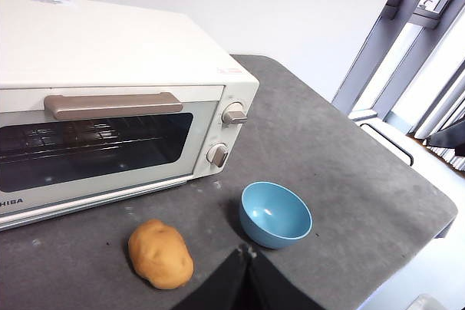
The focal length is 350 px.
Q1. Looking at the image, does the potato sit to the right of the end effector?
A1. no

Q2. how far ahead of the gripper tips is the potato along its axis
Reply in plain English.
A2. Something like 25cm.

